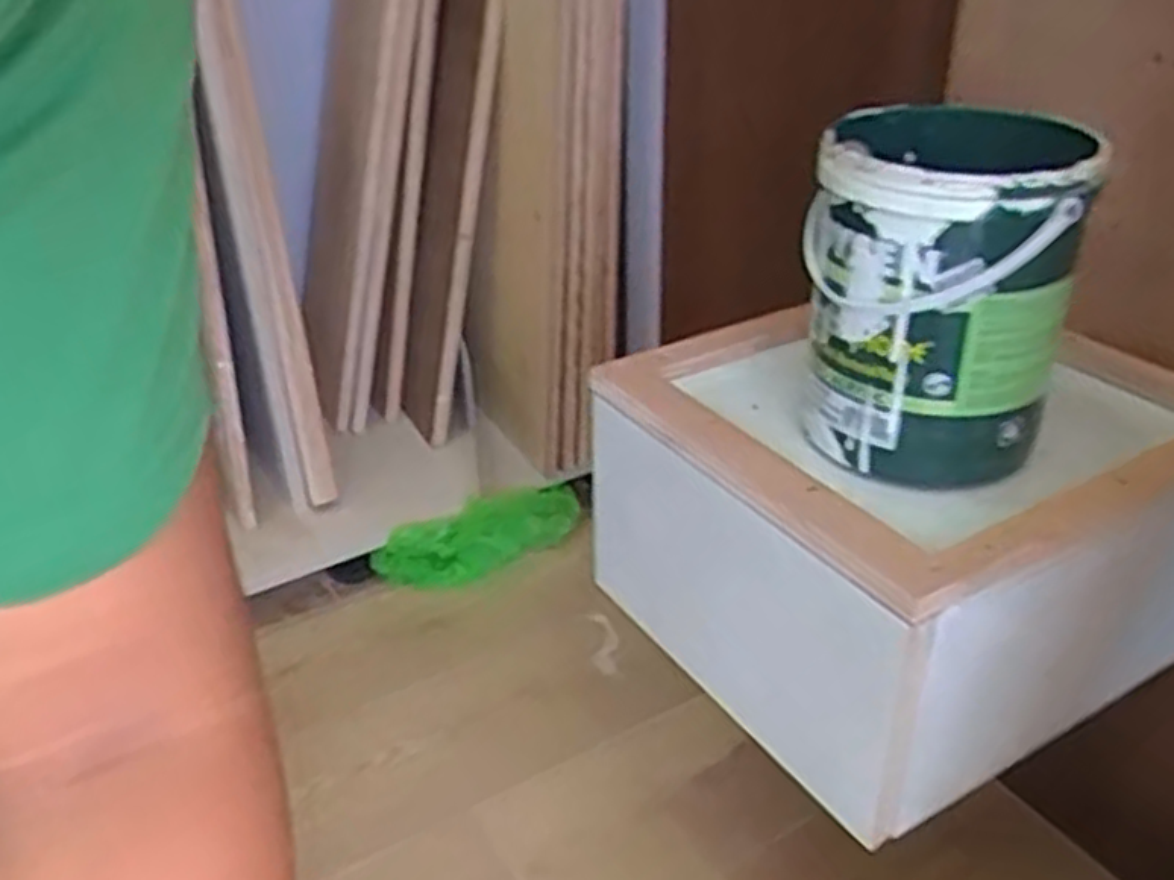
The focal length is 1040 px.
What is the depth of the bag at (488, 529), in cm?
150.2
